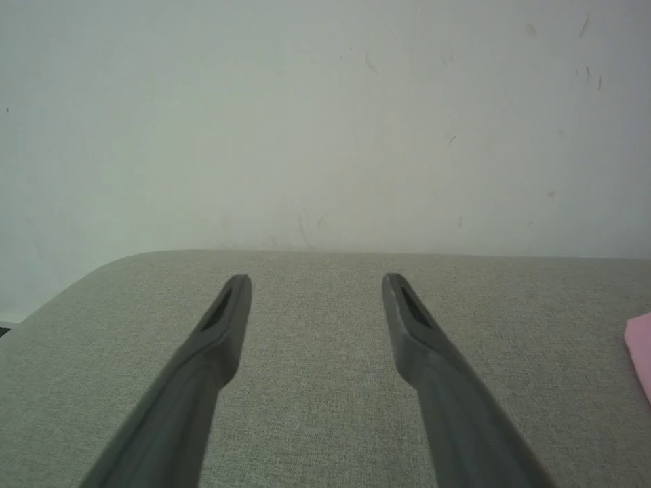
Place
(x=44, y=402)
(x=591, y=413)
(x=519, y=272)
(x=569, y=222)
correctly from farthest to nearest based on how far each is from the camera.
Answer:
(x=569, y=222) > (x=519, y=272) > (x=44, y=402) > (x=591, y=413)

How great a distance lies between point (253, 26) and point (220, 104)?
0.371 feet

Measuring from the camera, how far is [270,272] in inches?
15.94

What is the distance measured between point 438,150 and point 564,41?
194 millimetres

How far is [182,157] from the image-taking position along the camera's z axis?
52.3 centimetres

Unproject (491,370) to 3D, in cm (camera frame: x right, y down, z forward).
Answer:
(12.0, 9.2, 24.0)

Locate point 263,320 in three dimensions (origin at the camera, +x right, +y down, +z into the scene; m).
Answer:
(-0.060, 0.073, 0.321)

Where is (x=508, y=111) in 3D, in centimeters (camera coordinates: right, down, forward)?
(24.4, -17.8, 43.4)

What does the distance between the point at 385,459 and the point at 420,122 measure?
40.4cm

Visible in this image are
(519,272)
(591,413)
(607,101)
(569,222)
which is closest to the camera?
(591,413)

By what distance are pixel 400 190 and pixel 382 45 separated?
202 millimetres

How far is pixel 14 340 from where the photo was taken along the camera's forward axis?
1.133 feet

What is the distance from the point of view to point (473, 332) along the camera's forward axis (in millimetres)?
277

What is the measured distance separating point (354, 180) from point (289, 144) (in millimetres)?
112

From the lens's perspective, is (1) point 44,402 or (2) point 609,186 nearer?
(1) point 44,402

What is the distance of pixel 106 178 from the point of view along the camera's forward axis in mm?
559

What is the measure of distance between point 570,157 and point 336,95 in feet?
1.12

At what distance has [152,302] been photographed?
372mm

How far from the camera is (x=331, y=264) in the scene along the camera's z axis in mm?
408

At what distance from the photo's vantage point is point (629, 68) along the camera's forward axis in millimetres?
390

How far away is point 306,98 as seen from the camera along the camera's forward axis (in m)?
0.46

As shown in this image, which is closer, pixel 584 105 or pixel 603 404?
pixel 603 404

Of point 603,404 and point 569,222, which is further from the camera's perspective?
point 569,222
